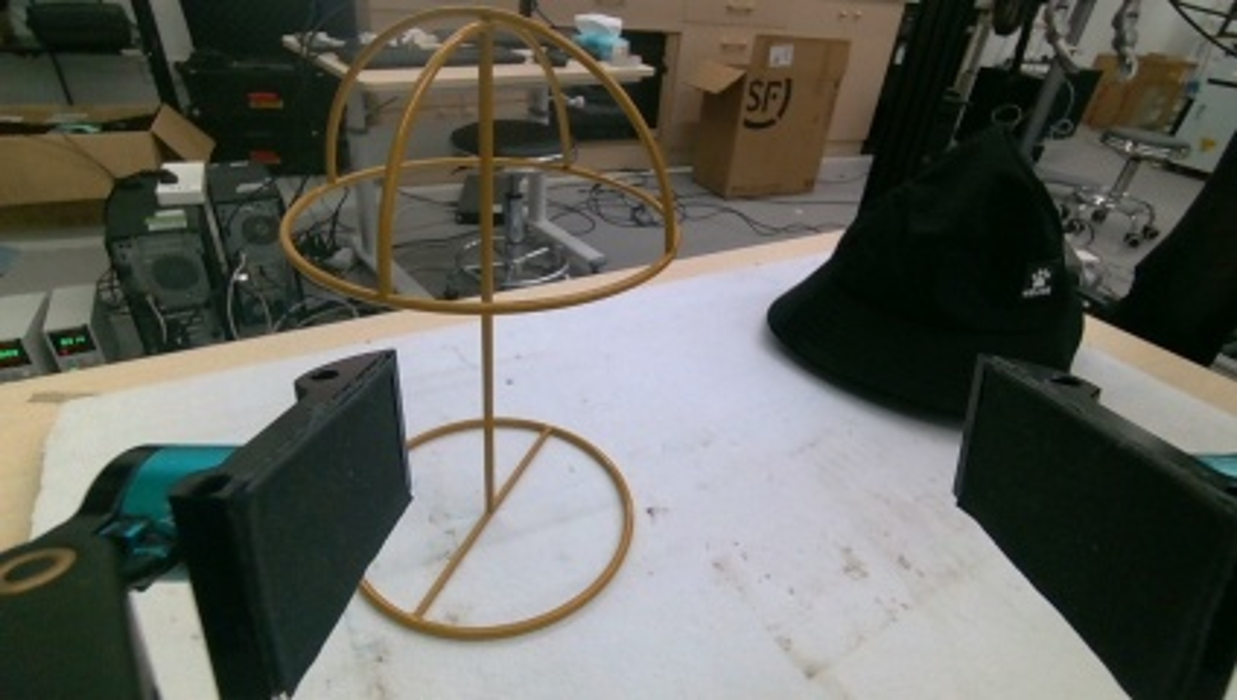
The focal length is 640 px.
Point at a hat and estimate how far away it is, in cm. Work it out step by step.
Location: (937, 290)
Endpoints: (825, 376), (1059, 227)
Size in pixels = √((1059 − 825)² + (376 − 227)²) = 277 px
True size ≈ 19.7 cm
Depth = focal length × true size ÷ size in pixels = 640 × 19.7 ÷ 277 = 45.5 cm
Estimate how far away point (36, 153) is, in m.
1.94
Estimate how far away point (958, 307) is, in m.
0.47
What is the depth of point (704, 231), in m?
2.51
